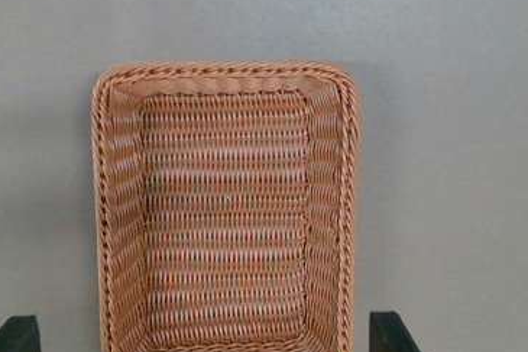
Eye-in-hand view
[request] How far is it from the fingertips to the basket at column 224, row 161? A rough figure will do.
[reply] The gap from the gripper tips to the basket at column 224, row 161 is around 0.40 m.
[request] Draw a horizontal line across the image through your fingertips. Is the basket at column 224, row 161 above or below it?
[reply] In the image, the basket at column 224, row 161 is above the fingertips.
